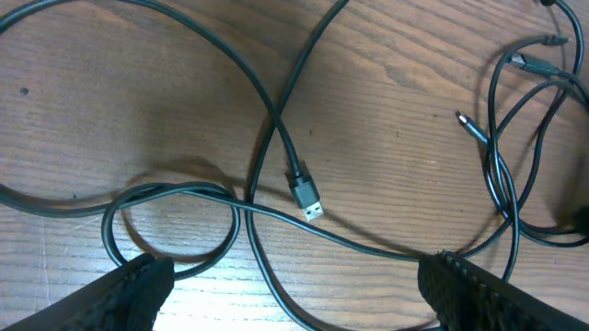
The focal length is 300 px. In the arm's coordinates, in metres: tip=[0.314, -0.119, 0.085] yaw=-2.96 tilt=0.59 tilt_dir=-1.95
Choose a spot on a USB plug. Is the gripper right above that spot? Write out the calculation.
USB plug: pixel (309, 199)
Spot straight below the gripper: (244, 225)
Gap right in the picture ≈ 0.040 m
Gap up in the picture ≈ 0.015 m
Picture right, in the arm's axes = (cos(yaw), sin(yaw)) = (cos(-2.96), sin(-2.96)) = (-0.984, -0.181)
Picture up, in the arm's axes = (-sin(yaw), cos(yaw)) = (0.181, -0.984)
Move = gap right × picture right + gap up × picture up = 0.040 × (-0.984, -0.181) + 0.015 × (0.181, -0.984) = (-0.037, -0.022) m
Goal = tip + move = (0.314, -0.119) + (-0.037, -0.022) = (0.277, -0.141) m
Length of the move = √((-0.037)² + (-0.022)²) = 0.043 m
Lined up (within 0.02 m)? 0.043 ≥ 0.02, so no
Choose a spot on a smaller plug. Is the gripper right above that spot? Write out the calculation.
Smaller plug: pixel (471, 129)
Spot straight below the gripper: (244, 225)
Gap right in the picture ≈ 0.179 m
Gap up in the picture ≈ 0.069 m
Picture right, in the arm's axes = (cos(yaw), sin(yaw)) = (cos(-2.96), sin(-2.96)) = (-0.984, -0.181)
Picture up, in the arm's axes = (-sin(yaw), cos(yaw)) = (0.181, -0.984)
Move = gap right × picture right + gap up × picture up = 0.179 × (-0.984, -0.181) + 0.069 × (0.181, -0.984) = (-0.164, -0.100) m
Goal = tip + move = (0.314, -0.119) + (-0.164, -0.100) = (0.150, -0.219) m
Length of the move = √((-0.164)² + (-0.100)²) = 0.192 m
Lined up (within 0.02 m)? 0.192 ≥ 0.02, so no
